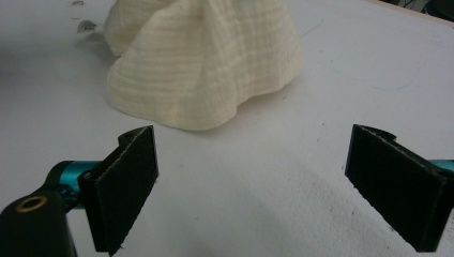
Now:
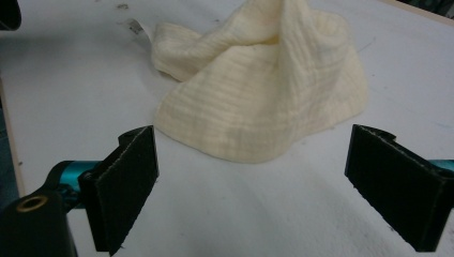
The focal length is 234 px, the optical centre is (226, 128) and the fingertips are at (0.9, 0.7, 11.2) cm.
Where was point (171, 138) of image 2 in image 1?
[130, 116]
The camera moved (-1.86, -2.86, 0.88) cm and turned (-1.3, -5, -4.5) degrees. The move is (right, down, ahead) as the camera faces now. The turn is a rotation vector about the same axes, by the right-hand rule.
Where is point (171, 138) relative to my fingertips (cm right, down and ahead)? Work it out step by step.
Match in image 1: (130, 116)
Lens distortion: small
Without the rotation = (130, 116) rotated by (1.3, 5, 4.5) degrees = (154, 105)
Shift in y = 105 - 138 = -33 px
Pixels from centre = 105 - 128 = -23 px
Depth = (focal length * move down - pixels from centre * move ahead) / shift = (234 * (-2.86) - (-23) * 0.88) / (-33) = (-669.24 - (-20.24)) / (-33) = -649 / (-33) = 19.7 cm
Right of the camera = (x - centre x) * depth / focal length = (171 - 226) * 19.7 / 234 = -4.6 cm
Down from the camera = (y - centre y) * depth / focal length = (138 - 128) * 19.7 / 234 = 0.8 cm
From the fingertips = (right, down, depth) - fingertips = (-4.6, 0.8, 19.7) - (0.9, 0.7, 11.2) = (-5.5, 0.1, 8.5) cm
Between the fingers? no
